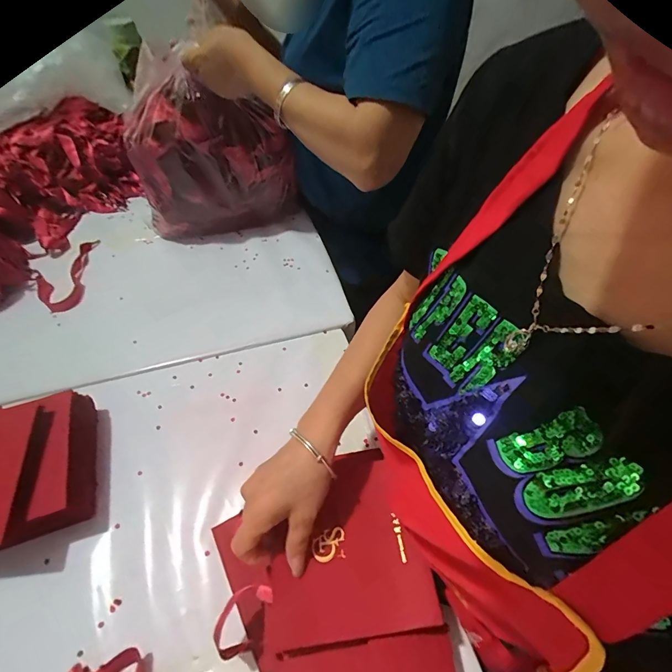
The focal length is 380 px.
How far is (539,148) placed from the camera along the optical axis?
17.9 cm

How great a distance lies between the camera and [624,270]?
0.14 metres

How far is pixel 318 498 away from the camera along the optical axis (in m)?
0.32

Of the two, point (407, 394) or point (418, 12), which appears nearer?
point (407, 394)

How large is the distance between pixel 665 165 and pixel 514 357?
9.4 centimetres

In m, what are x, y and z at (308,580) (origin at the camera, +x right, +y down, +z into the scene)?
(-0.024, 0.214, 0.330)

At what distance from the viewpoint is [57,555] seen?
396 millimetres

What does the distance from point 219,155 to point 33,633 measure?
25.38 inches

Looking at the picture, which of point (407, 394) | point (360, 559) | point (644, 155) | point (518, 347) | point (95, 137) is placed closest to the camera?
point (644, 155)

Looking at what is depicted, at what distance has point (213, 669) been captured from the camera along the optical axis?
1.111ft

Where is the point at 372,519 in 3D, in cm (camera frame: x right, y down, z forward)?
(3.5, 17.5, 35.8)

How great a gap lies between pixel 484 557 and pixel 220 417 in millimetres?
387

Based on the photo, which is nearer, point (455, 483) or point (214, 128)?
point (455, 483)

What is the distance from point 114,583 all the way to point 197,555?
8.1 cm

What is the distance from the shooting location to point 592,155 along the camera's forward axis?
0.513ft

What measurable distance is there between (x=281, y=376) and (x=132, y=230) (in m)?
0.45

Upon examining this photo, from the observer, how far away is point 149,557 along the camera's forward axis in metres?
0.39

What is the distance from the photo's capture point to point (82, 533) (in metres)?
0.41

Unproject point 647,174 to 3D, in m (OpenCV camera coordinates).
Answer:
(0.112, -0.058, 0.136)

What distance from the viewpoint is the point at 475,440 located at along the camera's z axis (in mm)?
193

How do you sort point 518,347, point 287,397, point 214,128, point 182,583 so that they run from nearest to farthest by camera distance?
point 518,347
point 182,583
point 287,397
point 214,128

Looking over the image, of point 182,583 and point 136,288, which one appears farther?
point 136,288

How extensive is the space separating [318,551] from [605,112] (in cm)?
36.4
